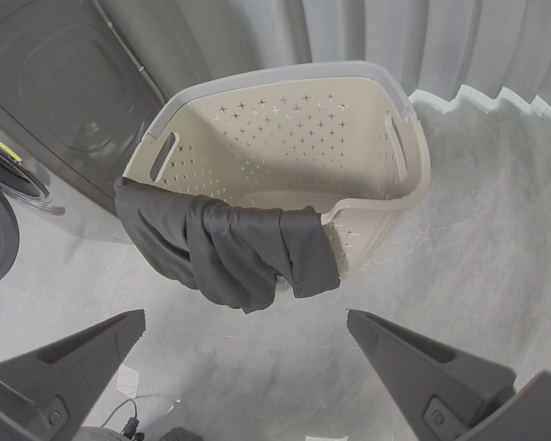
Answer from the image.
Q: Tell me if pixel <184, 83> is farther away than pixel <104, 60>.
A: yes
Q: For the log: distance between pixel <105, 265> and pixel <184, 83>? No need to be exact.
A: 74 cm
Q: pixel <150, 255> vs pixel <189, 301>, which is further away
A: pixel <189, 301>
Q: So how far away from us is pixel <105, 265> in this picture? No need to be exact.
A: 64 cm
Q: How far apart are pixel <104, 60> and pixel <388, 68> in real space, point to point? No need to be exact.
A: 85 cm
